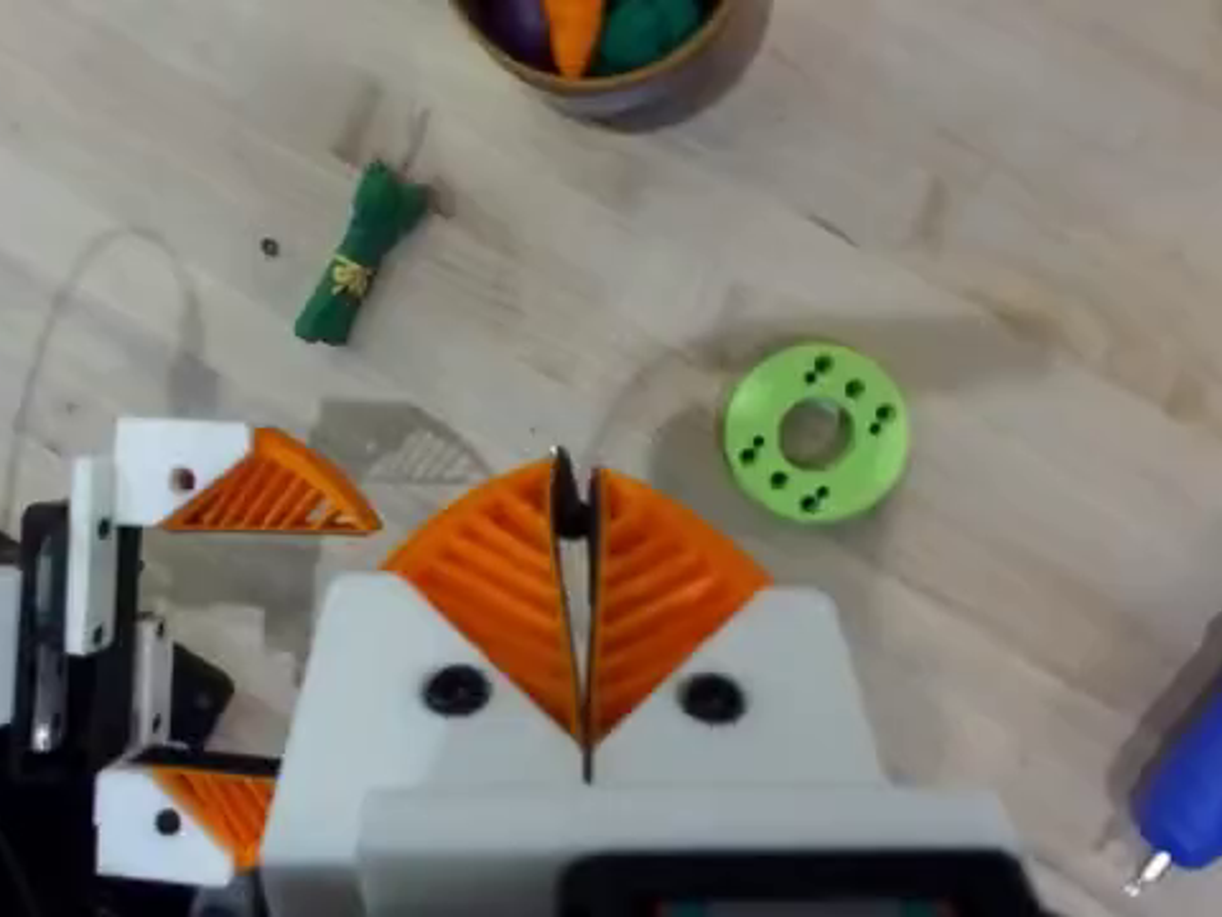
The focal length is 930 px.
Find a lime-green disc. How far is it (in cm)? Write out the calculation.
Location: (823, 373)
Opposite edges: (724, 431), (907, 431)
Size in pixels = 907 − 724 = 183 px
Actual size ≈ 8.8 cm
Distance = focal length × actual size / size in pixels = 930 × 8.8 / 183 = 44.7 cm
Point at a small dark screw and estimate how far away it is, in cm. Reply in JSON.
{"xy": [711, 696], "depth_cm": 12.1}
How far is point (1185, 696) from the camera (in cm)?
46.3
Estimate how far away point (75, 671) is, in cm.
34.6
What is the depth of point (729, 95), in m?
0.472
